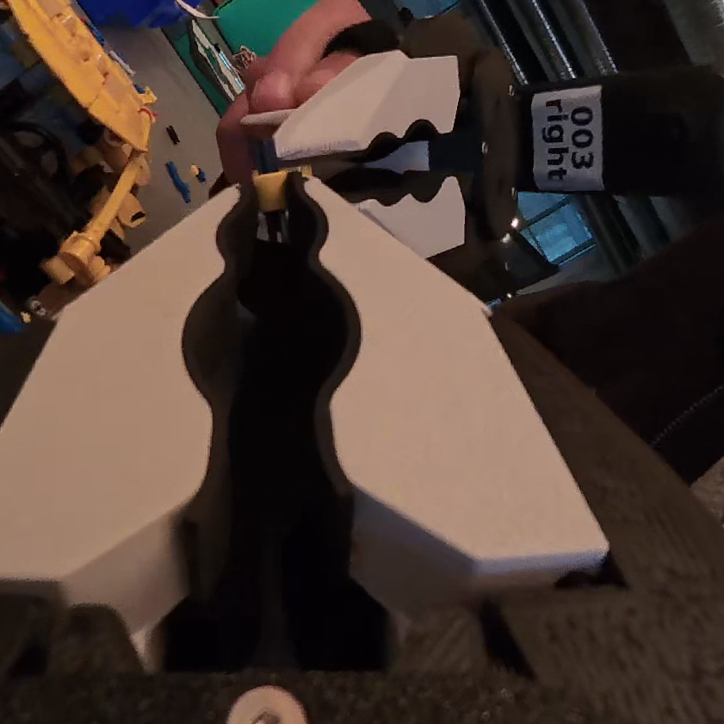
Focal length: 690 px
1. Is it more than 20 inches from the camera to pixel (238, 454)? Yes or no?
No.
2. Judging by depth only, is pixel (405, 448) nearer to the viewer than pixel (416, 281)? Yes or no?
Yes.
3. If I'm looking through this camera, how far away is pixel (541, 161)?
11.1 inches.
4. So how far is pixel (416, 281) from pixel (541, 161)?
7.9 inches.
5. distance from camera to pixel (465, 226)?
9.6 inches.
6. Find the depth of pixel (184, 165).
20.3 inches.
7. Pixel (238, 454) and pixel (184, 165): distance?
11.7 inches.
